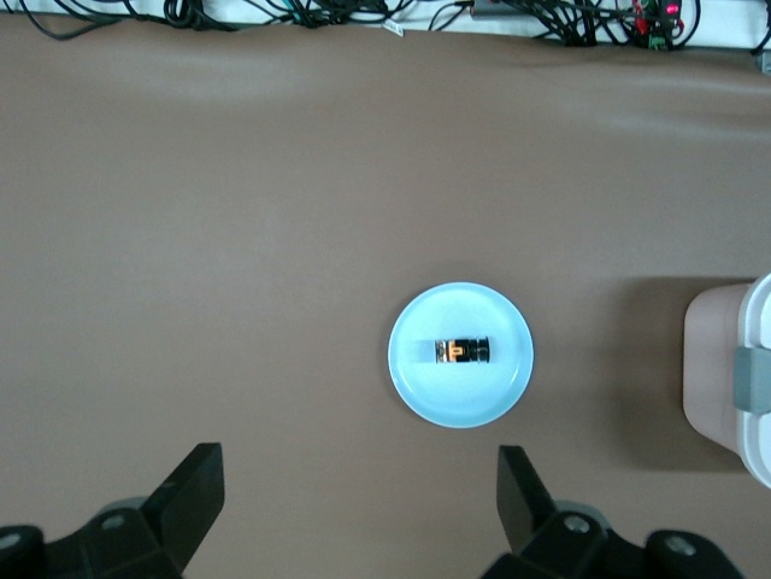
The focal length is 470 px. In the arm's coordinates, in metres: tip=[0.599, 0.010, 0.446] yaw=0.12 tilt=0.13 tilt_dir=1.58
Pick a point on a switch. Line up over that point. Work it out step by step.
Switch: at (464, 350)
Going straight down, the gripper lands at: (378, 355)
Error right in the image ≈ 0.109 m
Error up in the image ≈ 0.008 m
Image right, in the arm's axes = (cos(yaw), sin(yaw)) = (cos(0.12), sin(0.12)) = (0.993, 0.120)
Image up, in the arm's axes = (-sin(yaw), cos(yaw)) = (-0.120, 0.993)
Move = error right × image right + error up × image up = 0.109 × (0.993, 0.120) + 0.008 × (-0.120, 0.993) = (0.107, 0.021) m
New position = tip + move = (0.599, 0.010) + (0.107, 0.021) = (0.706, 0.031) m
Length of the move = √(0.107² + 0.021²) = 0.109 m
Lined up before the move (within 0.02 m)? 0.109 ≥ 0.02, so no
